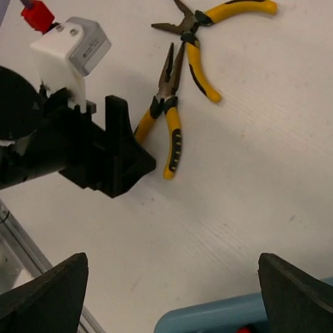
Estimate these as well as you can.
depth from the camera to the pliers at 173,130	38.8 centimeters.
